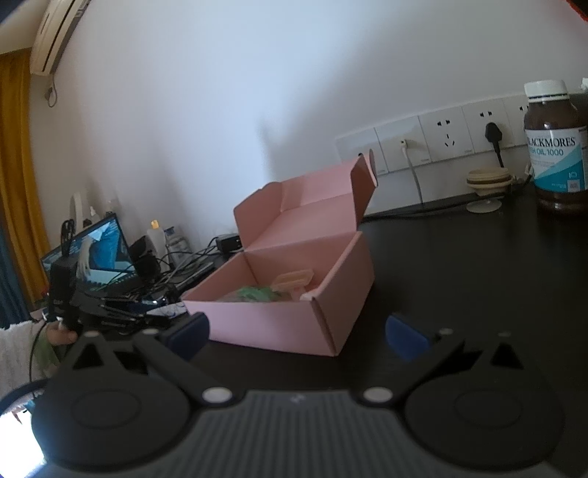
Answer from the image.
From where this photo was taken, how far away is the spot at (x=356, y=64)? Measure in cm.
41.4 cm

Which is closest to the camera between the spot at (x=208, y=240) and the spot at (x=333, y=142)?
The spot at (x=333, y=142)

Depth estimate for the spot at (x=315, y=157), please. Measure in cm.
53.7 cm

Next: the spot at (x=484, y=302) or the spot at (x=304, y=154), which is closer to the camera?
The spot at (x=484, y=302)

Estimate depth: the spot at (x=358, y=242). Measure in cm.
25.2 cm

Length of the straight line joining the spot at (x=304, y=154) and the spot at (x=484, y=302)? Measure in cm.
45.8 cm

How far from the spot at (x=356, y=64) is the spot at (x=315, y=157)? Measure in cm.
21.3 cm

